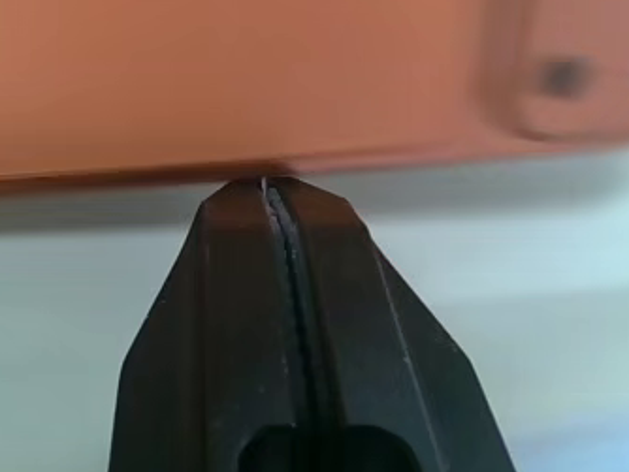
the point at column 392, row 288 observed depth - 7 centimetres.
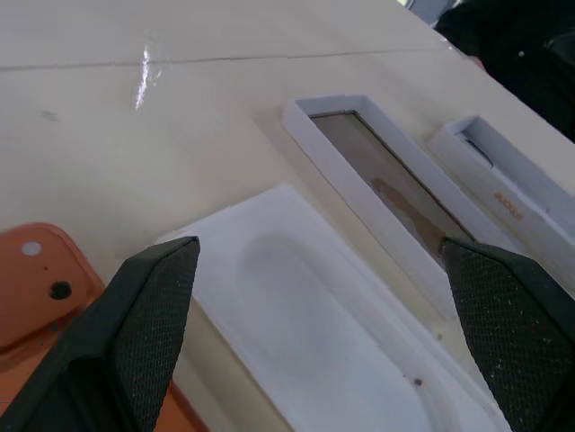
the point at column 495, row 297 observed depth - 8 centimetres.
